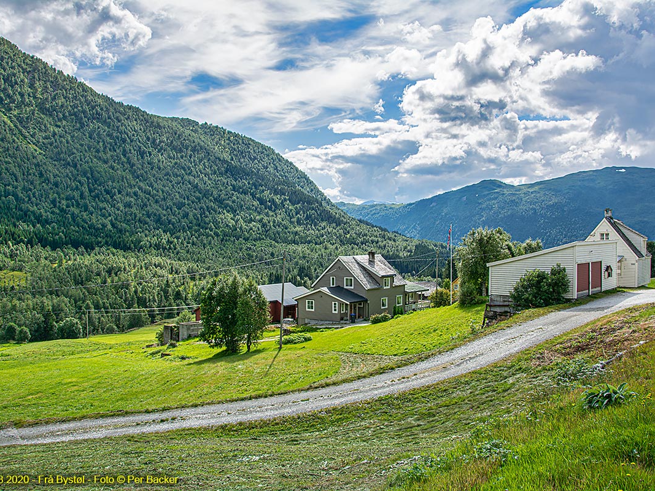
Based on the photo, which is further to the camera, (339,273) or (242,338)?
(339,273)

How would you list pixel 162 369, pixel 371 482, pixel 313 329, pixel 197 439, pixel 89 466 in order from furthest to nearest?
pixel 313 329 > pixel 162 369 > pixel 197 439 > pixel 89 466 > pixel 371 482

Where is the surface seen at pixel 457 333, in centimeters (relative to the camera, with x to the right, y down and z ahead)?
(762, 521, 2533)

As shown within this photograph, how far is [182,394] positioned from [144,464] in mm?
13249

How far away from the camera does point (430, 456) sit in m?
7.03

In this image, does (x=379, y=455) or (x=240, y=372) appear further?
(x=240, y=372)

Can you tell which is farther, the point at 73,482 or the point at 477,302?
the point at 477,302

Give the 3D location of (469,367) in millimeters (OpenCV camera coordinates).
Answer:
(5480, 4703, 16562)

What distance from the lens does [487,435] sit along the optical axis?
7637mm

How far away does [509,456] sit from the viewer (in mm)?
5607

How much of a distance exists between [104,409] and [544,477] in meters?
22.9

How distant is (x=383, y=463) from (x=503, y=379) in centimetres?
705

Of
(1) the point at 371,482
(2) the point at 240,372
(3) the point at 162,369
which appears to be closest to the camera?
(1) the point at 371,482

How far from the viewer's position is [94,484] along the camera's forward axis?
9.22 metres

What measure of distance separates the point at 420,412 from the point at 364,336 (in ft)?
65.6

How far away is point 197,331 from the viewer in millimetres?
65188

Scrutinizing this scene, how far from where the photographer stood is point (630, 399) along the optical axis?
6953 millimetres

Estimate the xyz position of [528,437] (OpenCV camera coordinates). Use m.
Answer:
(3.07, 2.94, 6.55)

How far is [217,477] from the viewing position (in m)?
8.92

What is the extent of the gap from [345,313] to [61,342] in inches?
2041

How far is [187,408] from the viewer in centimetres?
1993

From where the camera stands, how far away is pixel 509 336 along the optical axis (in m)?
20.5

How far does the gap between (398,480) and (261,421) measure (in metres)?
10.1
